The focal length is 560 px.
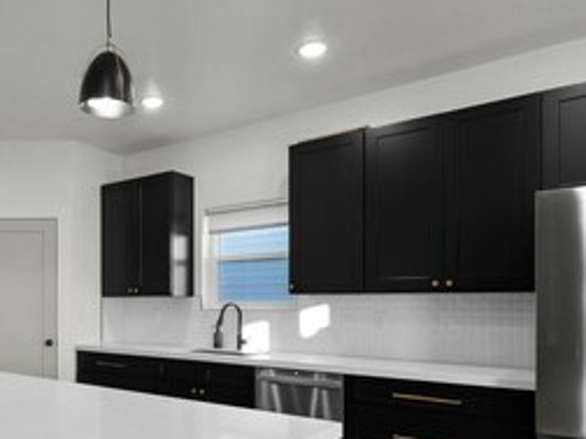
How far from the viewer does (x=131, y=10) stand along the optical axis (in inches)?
113

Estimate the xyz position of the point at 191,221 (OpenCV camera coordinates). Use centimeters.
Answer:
(-95, 3, 497)

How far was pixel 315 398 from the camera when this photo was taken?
359cm

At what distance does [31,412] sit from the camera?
5.81 feet

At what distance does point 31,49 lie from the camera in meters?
3.15

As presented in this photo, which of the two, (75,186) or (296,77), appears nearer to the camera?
(296,77)

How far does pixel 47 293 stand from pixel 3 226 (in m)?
0.74

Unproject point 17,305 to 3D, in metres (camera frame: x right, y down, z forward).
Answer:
(-2.52, 0.77, 4.59)

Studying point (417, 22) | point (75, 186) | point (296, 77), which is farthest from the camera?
point (75, 186)

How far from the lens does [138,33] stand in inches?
123

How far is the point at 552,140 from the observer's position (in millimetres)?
3467

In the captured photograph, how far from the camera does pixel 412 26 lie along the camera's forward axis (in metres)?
3.41

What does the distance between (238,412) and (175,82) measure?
2569 millimetres

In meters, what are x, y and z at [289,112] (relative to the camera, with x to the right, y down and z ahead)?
(-0.10, -0.82, 4.64)

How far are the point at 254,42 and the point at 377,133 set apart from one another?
105 cm

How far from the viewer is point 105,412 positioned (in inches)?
72.5

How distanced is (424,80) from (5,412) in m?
3.43

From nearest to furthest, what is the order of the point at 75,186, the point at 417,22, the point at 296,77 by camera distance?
1. the point at 417,22
2. the point at 296,77
3. the point at 75,186

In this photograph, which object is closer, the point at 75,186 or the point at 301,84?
the point at 301,84

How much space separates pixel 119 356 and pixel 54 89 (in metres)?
2.18

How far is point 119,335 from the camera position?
5.17 meters

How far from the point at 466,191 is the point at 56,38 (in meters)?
2.53

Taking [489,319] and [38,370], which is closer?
[489,319]
